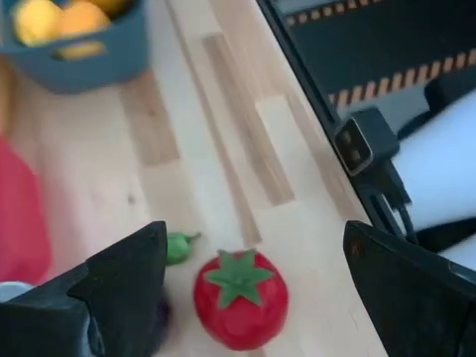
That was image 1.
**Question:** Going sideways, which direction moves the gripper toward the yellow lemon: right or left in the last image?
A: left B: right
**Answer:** A

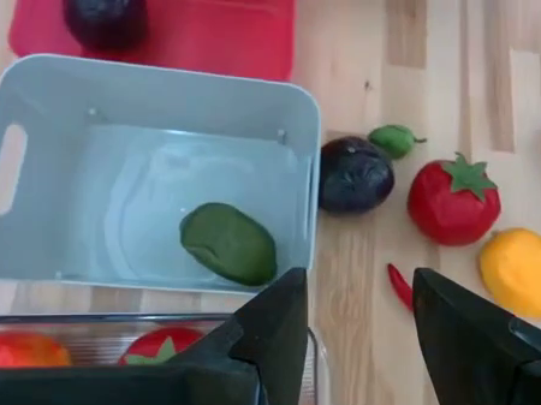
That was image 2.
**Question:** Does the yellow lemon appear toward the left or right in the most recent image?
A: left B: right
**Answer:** B

